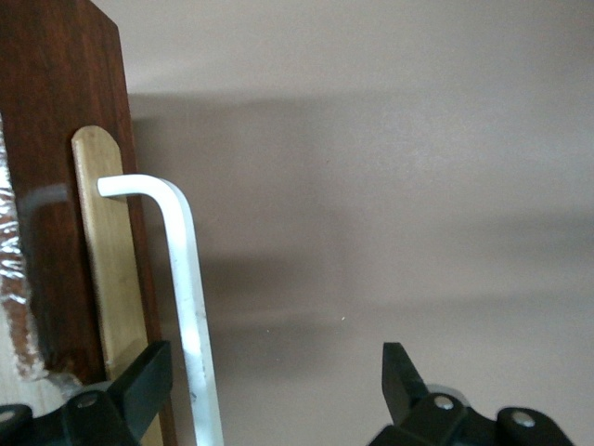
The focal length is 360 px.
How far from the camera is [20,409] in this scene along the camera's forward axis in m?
0.101

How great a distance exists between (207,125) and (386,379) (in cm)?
22.8

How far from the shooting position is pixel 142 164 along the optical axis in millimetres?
293

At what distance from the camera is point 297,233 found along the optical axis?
0.285 metres

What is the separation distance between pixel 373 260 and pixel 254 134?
136 mm

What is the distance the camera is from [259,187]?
286mm

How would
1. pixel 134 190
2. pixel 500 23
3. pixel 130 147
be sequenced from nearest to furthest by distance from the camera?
pixel 134 190
pixel 130 147
pixel 500 23

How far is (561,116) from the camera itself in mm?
262

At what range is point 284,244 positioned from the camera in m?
0.287

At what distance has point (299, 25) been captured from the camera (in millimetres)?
275

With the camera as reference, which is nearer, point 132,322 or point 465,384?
point 132,322

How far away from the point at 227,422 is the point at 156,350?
0.197m

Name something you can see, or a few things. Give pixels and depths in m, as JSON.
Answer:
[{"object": "handle", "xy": [186, 297], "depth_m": 0.131}]

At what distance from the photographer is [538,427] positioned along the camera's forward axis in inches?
3.62

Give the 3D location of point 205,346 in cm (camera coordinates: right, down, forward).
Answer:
(-3.5, 4.5, 13.4)

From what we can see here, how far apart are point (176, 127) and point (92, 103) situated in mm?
147

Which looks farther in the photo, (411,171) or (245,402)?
(245,402)

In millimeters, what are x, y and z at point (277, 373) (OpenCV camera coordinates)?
(-19, 120, 293)
